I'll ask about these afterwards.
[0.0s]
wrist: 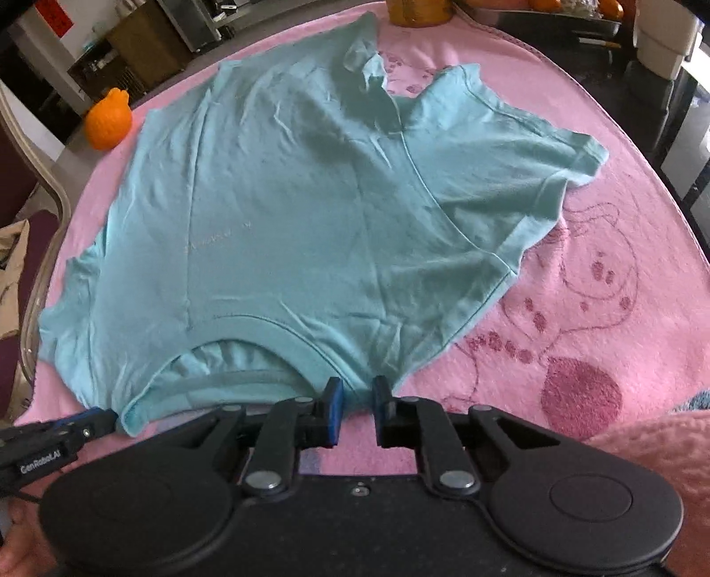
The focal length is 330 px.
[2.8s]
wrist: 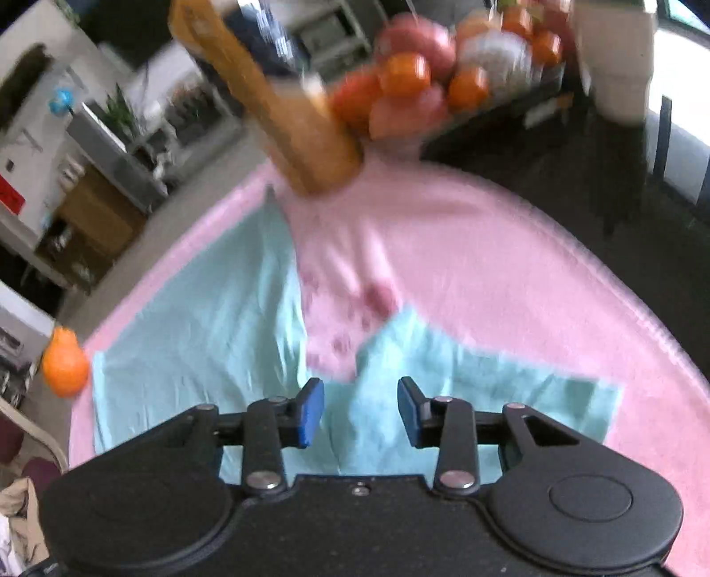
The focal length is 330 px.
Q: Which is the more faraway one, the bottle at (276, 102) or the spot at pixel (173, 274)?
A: The spot at pixel (173, 274).
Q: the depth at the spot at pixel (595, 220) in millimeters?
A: Approximately 188 mm.
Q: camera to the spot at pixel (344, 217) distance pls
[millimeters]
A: Approximately 297 mm.
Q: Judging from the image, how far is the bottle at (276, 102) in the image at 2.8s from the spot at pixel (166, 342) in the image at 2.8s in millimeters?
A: Approximately 272 mm.
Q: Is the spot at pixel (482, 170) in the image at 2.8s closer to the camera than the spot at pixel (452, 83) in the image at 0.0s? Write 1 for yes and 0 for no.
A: 0
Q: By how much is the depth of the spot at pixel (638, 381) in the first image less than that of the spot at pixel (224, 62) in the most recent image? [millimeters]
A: 73 mm.
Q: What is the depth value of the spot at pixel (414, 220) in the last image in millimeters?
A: Approximately 256 mm.
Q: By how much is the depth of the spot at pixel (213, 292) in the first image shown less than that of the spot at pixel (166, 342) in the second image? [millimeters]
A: 103 mm.
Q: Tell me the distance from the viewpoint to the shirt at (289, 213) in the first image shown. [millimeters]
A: Approximately 224 mm.
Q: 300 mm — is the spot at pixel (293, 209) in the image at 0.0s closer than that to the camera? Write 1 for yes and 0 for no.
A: 1
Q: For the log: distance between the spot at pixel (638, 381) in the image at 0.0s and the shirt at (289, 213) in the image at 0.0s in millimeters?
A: Approximately 247 mm.
